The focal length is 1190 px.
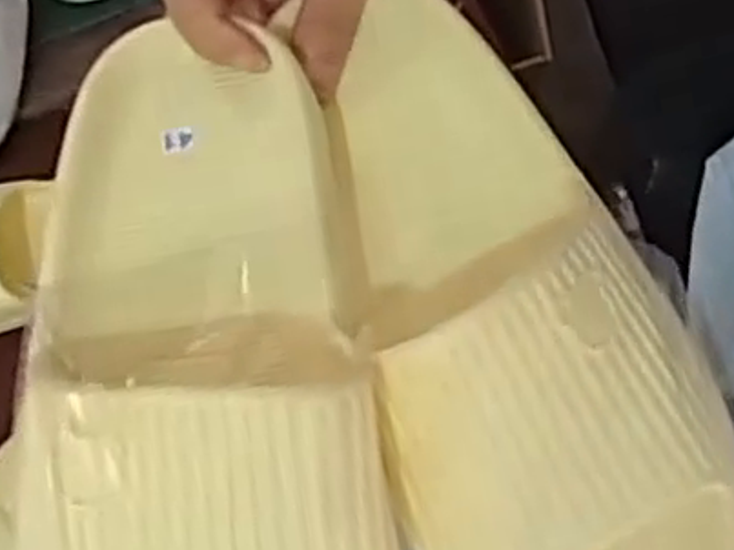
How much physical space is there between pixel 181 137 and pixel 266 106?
0.030 metres

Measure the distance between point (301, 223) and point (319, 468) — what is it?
104 millimetres

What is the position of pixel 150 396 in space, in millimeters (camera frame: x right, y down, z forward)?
(-54, 30, 306)

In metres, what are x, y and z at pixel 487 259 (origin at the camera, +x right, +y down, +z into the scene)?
(0.041, -0.005, 0.402)

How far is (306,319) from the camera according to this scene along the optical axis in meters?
0.374

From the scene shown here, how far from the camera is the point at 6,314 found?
869mm

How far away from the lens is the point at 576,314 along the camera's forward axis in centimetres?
34.1

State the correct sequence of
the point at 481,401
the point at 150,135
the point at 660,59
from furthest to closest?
the point at 660,59
the point at 150,135
the point at 481,401

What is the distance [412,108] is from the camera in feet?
1.383

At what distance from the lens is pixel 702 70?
0.868 meters

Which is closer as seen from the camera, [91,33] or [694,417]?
[694,417]

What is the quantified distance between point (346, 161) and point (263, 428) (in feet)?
0.448

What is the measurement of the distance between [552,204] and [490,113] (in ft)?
0.134

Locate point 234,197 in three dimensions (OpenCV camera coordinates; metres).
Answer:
(-0.043, -0.025, 0.393)

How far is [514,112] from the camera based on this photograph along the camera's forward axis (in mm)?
413

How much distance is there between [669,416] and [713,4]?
0.581 meters

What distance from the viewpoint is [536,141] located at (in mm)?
408

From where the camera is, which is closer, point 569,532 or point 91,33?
point 569,532

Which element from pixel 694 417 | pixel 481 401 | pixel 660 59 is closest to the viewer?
pixel 481 401

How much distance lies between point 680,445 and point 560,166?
10.6 centimetres

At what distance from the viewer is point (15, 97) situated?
0.897 meters

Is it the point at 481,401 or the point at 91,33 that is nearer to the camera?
the point at 481,401

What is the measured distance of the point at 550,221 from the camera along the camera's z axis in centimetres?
39.9
